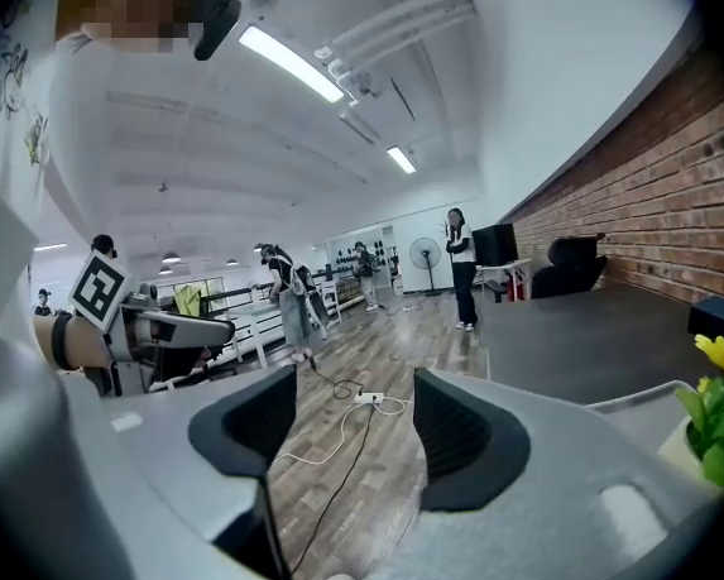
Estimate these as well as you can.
Looking through the camera, the spot at (300, 133) is about two hundred thirty-two centimetres away.
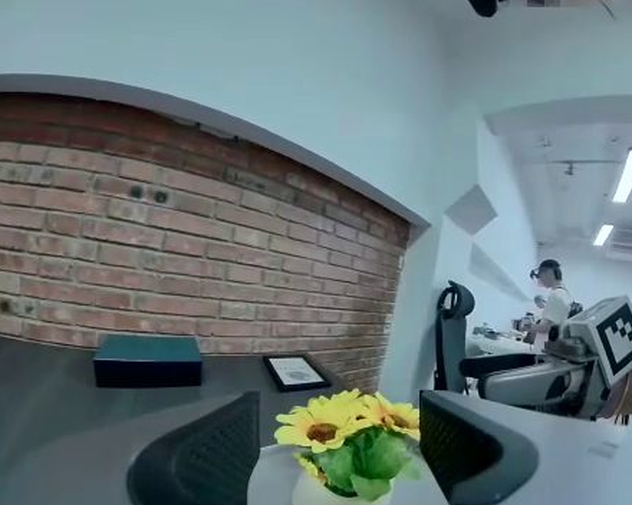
Looking through the camera, the flower pot at (346, 474) is about fourteen centimetres away.
